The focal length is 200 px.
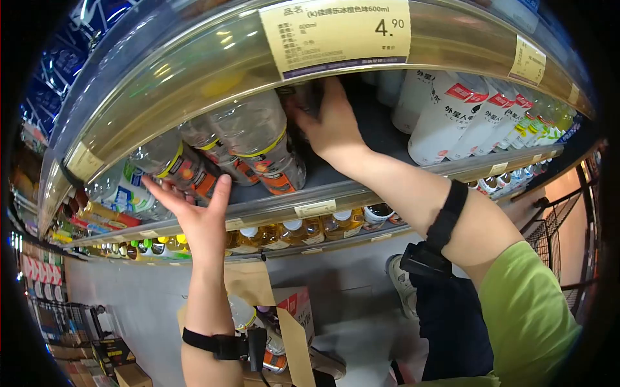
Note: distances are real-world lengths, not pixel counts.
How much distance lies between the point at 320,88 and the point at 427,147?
0.579ft

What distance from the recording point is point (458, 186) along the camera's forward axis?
0.165 metres

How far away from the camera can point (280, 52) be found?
0.223 ft

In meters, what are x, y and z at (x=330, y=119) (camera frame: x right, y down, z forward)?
(0.022, -0.088, 0.216)

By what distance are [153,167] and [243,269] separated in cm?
30.6

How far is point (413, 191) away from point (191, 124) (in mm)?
248

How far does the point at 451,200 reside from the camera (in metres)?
0.160

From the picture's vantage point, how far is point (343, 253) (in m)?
0.756

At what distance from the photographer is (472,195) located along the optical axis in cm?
15.1

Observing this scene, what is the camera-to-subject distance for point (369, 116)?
0.359m

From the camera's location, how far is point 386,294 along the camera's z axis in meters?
0.680

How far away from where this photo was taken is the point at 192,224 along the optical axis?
212 mm

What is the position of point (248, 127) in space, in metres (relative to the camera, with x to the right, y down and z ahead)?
(-0.054, -0.060, 0.158)

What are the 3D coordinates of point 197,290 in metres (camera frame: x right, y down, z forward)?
(-0.135, 0.112, 0.189)

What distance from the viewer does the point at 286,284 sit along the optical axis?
740mm
